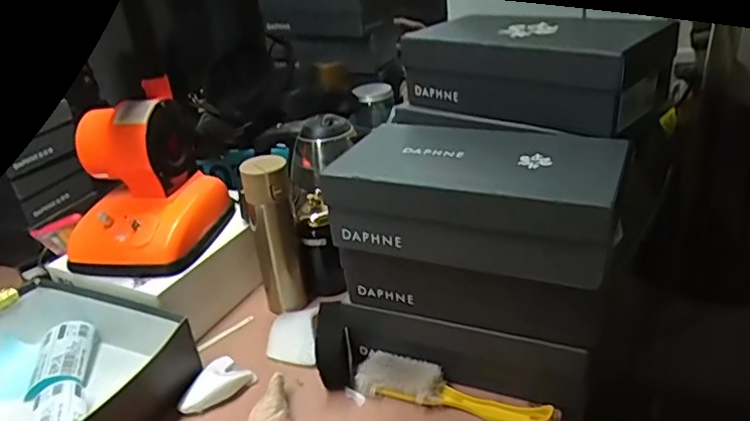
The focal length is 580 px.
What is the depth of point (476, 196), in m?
0.600
